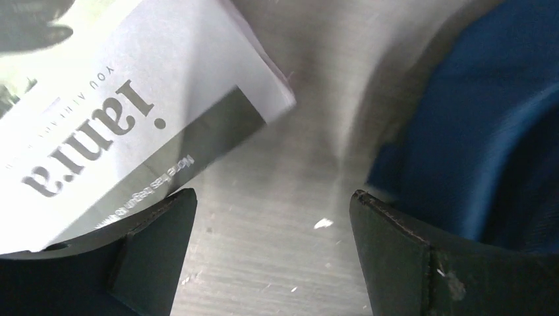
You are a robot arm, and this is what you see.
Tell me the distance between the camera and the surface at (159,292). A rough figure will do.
Approx. 4 inches
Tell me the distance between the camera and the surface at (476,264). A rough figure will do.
Approx. 2 inches
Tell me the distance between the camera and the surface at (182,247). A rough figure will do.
Approx. 5 inches
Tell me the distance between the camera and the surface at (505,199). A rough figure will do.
Approx. 4 inches
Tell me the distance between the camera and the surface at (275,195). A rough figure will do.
Approx. 7 inches
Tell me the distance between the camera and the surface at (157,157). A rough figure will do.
Approx. 5 inches
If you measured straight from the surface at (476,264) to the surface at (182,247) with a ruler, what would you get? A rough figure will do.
Approx. 4 inches
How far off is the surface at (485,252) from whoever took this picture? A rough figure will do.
Approx. 3 inches
